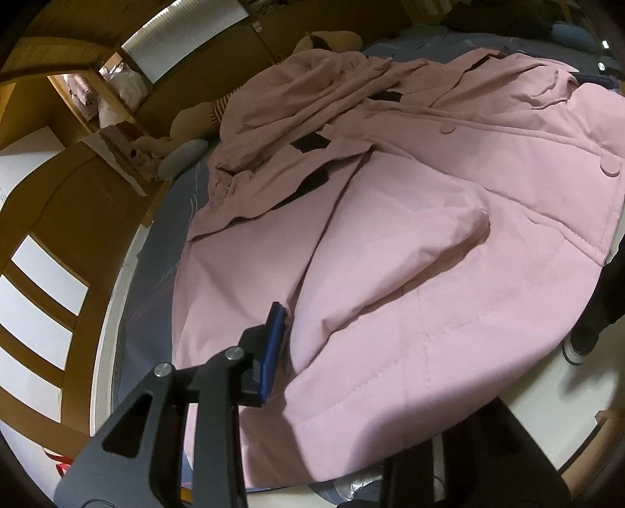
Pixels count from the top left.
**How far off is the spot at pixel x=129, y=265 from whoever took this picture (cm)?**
55.9

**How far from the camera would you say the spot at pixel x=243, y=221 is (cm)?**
21.1

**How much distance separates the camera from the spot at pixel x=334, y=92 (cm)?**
33.2

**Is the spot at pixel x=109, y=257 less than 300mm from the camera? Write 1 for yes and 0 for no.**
0

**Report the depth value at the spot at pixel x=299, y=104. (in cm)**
33.3

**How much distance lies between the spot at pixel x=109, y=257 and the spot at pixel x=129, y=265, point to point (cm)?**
7.4

